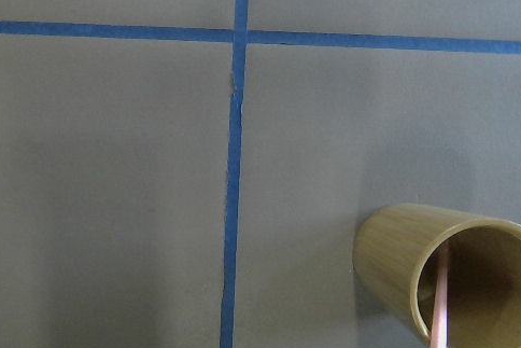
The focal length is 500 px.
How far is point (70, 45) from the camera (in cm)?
38.5
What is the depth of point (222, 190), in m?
0.386
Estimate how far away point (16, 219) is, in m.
0.386
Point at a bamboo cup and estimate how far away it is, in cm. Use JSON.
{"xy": [508, 284], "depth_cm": 30.3}
